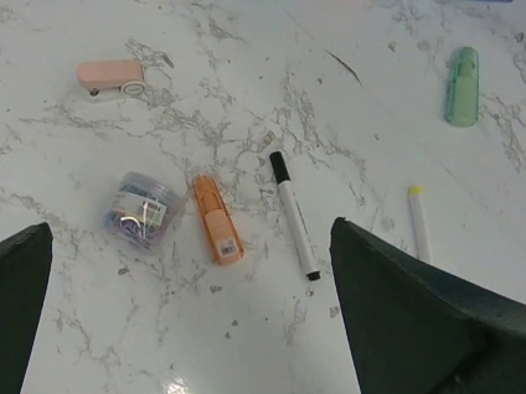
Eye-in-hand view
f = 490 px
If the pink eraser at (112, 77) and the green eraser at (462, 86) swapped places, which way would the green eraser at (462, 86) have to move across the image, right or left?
left

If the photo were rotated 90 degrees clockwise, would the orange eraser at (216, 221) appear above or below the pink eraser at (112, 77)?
below

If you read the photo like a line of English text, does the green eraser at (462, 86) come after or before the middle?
after

